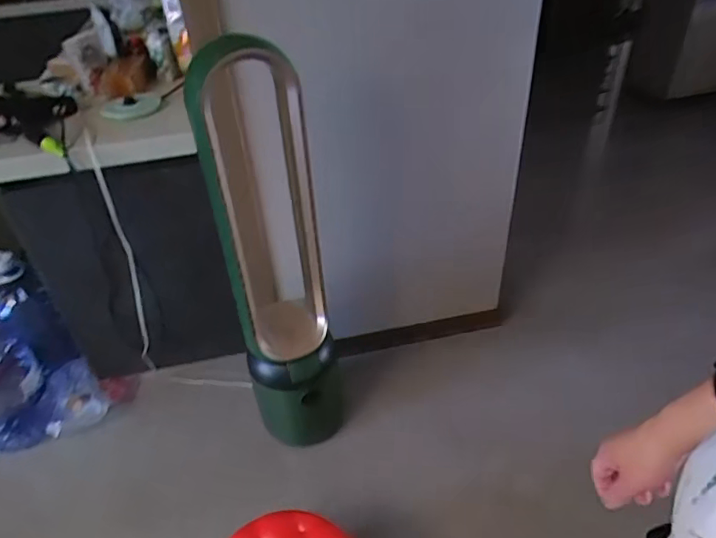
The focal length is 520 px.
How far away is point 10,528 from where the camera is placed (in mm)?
1341

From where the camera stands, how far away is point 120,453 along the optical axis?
1.531 meters

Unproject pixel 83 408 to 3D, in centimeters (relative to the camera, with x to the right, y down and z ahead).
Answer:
(-84.1, 42.5, 158.9)

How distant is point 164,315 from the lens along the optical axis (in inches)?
56.53

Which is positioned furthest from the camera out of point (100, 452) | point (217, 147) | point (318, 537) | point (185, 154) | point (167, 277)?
point (100, 452)

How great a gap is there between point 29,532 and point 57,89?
1175mm

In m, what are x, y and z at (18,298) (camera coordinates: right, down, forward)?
(-1.002, 0.087, 1.528)

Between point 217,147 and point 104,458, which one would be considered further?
point 104,458

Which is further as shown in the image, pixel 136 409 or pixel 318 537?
pixel 136 409

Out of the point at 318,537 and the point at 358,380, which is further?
the point at 358,380

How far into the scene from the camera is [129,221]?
1.277 m

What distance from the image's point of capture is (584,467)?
4.668 ft

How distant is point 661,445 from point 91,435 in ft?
5.066

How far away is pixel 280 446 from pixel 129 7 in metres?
1.423

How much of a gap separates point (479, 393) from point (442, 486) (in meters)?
0.275

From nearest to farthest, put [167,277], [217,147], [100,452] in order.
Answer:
[217,147], [167,277], [100,452]

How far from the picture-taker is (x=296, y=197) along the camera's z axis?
3.921ft

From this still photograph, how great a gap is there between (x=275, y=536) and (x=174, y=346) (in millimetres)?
652

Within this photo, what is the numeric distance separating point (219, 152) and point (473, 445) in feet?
3.345

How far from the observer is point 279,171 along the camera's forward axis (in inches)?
48.82

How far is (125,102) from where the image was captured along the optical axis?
1.324 meters

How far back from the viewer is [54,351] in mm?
1629

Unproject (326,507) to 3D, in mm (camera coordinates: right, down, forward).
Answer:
(-83, 633, 1395)
